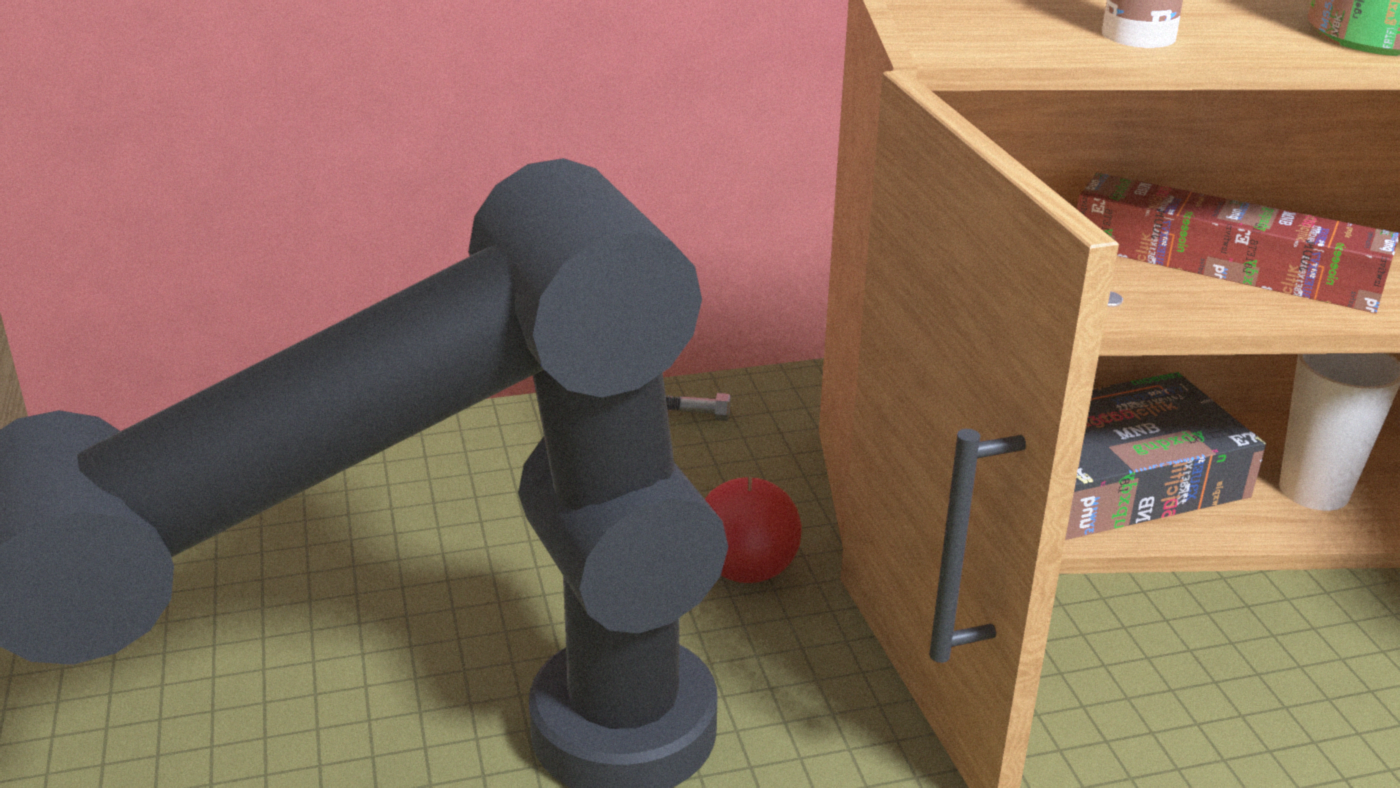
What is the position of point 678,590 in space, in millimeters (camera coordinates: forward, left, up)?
(789, 11, -104)

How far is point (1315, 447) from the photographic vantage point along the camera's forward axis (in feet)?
3.428

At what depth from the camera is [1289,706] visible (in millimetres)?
920

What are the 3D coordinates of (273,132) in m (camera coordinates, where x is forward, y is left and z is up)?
(1.411, 0.403, 0.247)

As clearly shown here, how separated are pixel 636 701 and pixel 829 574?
229 millimetres

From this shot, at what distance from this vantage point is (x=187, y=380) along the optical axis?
1.522 meters

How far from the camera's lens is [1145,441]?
1.056 m

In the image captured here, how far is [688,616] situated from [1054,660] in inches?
9.32

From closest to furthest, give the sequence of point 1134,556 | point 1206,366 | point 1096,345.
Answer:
1. point 1096,345
2. point 1134,556
3. point 1206,366

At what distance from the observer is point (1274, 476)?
1.107m

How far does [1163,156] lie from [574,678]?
1.843 feet

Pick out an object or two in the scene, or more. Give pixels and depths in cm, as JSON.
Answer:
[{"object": "bolt", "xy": [702, 405], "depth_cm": 117.9}, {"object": "box", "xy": [1242, 241], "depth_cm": 97.7}]

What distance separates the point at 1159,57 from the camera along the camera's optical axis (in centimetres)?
84.9

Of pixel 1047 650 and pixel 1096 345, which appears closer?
pixel 1096 345

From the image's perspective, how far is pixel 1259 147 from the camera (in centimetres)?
106.1

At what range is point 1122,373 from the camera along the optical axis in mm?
1157

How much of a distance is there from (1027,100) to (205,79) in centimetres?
76.3

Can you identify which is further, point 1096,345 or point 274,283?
point 274,283
